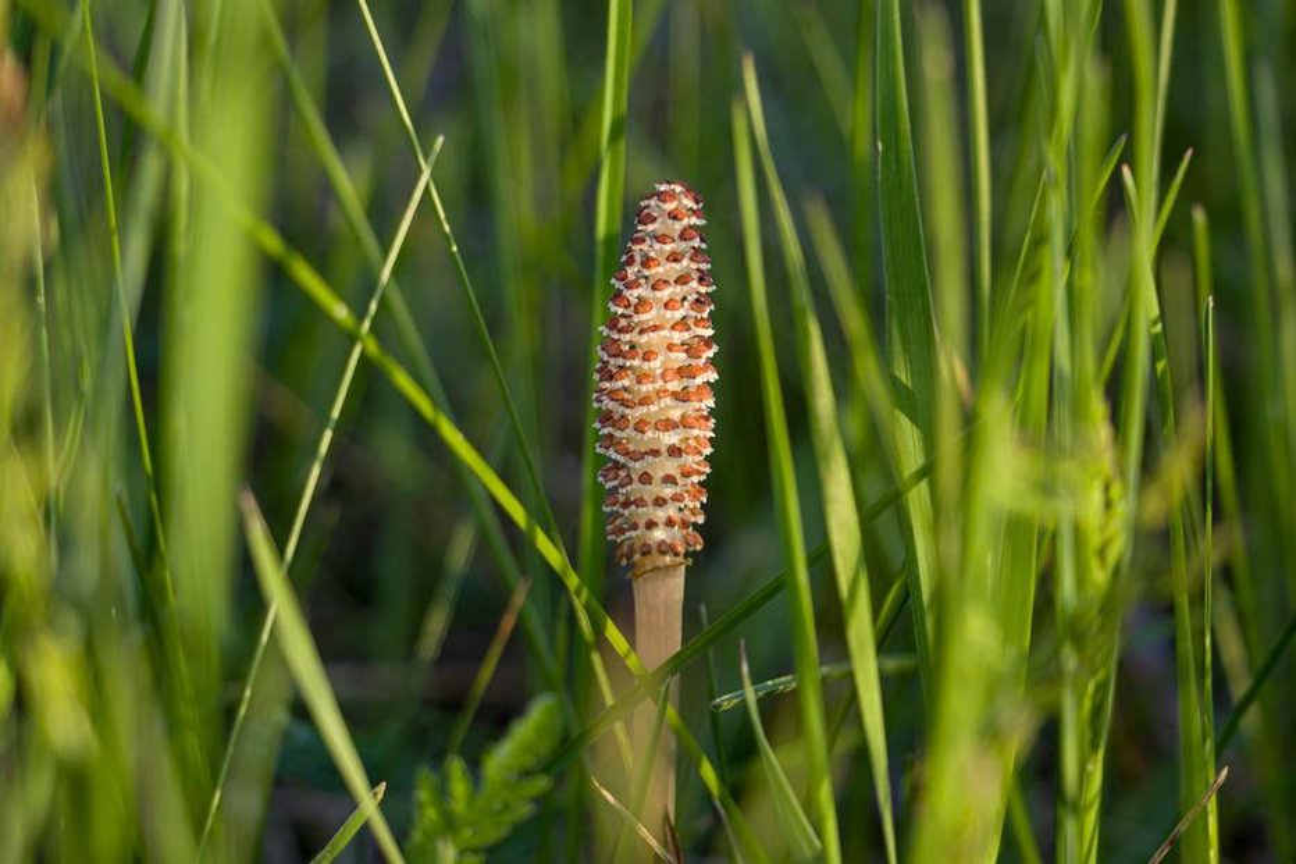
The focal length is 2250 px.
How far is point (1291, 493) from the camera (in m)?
0.24
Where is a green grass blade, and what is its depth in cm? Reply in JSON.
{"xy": [310, 489], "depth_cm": 20.0}
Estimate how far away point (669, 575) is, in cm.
19.7
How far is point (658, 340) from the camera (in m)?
0.18
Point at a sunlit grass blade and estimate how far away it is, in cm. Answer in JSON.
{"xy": [832, 472], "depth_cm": 17.5}
